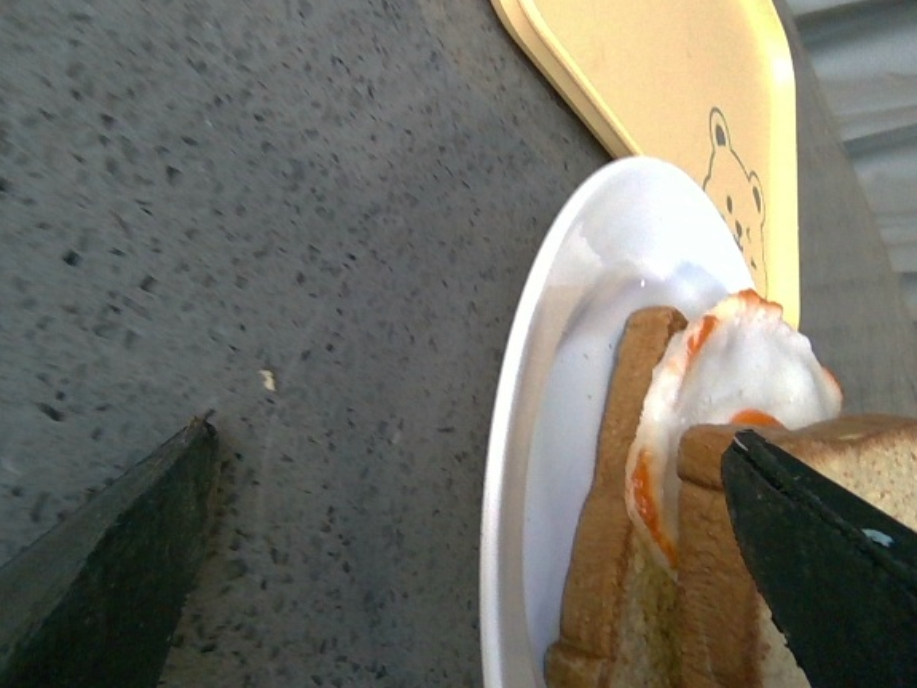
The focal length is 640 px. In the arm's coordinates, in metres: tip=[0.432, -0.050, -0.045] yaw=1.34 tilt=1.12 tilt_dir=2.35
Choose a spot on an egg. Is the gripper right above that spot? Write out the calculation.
Egg: pixel (742, 385)
Spot straight below the gripper: (330, 460)
Gap right in the picture ≈ 0.119 m
Gap up in the picture ≈ 0.031 m
Picture right, in the arm's axes = (cos(yaw), sin(yaw)) = (cos(1.34), sin(1.34)) = (0.229, 0.973)
Picture up, in the arm's axes = (-sin(yaw), cos(yaw)) = (-0.973, 0.229)
Move = gap right * picture right + gap up * picture up = 0.119 * (0.229, 0.973) + 0.031 * (-0.973, 0.229) = (-0.003, 0.123) m
New position = tip + move = (0.432, -0.050) + (-0.003, 0.123) = (0.429, 0.073) m
Length of the move = sqrt((-0.003)^2 + 0.123^2) = 0.123 m
Lined up (within 0.02 m)? 0.123 >= 0.02, so no
